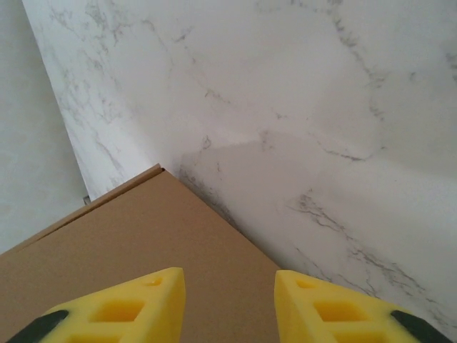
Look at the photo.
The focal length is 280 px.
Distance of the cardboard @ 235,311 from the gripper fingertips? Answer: 5.6 cm
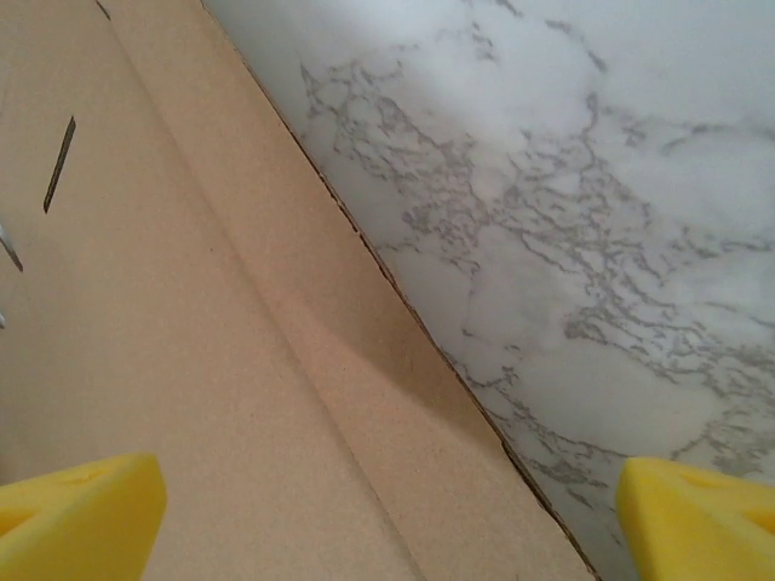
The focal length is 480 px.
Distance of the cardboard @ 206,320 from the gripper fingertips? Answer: 11.9 cm
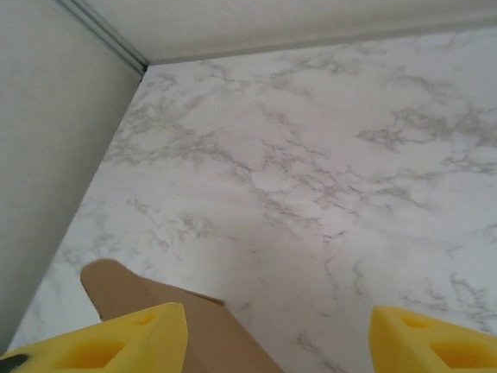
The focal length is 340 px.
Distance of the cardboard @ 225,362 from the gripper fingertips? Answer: 23.8 cm
